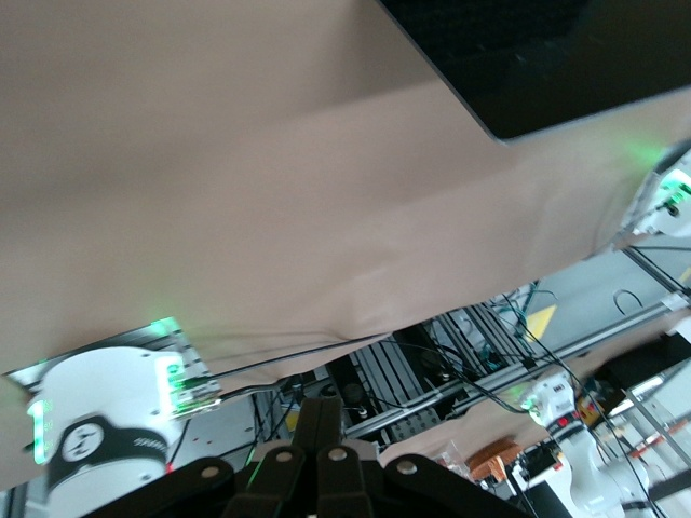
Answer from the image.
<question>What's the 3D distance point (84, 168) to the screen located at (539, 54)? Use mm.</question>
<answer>About 377 millimeters.</answer>
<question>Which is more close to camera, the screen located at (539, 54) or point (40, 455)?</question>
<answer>The screen located at (539, 54).</answer>
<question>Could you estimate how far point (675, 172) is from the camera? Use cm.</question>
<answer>About 73.4 centimeters.</answer>
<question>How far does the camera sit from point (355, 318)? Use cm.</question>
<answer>About 69.2 centimeters.</answer>
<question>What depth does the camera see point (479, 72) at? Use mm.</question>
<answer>About 283 millimeters.</answer>
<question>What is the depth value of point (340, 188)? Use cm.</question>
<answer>About 48.9 centimeters.</answer>
